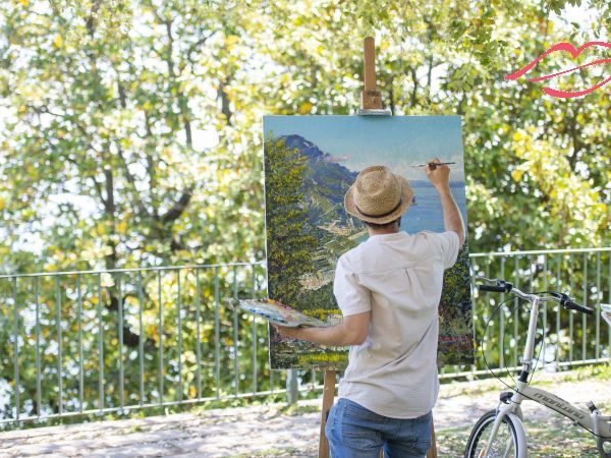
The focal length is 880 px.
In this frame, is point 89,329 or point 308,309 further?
point 89,329

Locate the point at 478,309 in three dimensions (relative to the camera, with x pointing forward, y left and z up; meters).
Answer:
(6.88, -1.35, -0.63)

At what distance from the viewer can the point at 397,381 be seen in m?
2.20

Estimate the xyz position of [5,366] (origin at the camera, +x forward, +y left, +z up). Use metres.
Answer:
(7.49, 2.54, -1.17)

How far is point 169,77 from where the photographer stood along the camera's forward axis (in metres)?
7.76

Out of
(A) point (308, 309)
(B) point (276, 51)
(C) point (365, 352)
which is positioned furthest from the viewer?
(B) point (276, 51)

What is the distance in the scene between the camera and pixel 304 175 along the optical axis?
354 centimetres

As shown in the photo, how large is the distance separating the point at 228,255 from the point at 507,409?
176 inches

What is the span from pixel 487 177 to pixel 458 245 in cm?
514

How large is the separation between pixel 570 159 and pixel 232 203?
3017 mm

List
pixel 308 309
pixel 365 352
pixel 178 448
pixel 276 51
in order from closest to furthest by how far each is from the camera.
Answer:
pixel 365 352 → pixel 308 309 → pixel 178 448 → pixel 276 51

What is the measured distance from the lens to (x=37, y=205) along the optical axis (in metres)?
7.80

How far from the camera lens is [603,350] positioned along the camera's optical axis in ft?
24.4

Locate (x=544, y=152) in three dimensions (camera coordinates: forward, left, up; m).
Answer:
(7.13, -1.94, 0.62)

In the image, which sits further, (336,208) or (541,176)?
(541,176)

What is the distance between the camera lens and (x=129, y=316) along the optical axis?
25.2ft

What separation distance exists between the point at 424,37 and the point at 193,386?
11.4ft

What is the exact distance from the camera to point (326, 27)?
23.5ft

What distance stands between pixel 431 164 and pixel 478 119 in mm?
4244

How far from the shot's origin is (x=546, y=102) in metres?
7.59

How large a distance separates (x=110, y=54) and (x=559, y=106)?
390 cm

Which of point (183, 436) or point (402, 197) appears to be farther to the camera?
point (183, 436)

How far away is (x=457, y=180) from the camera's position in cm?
363
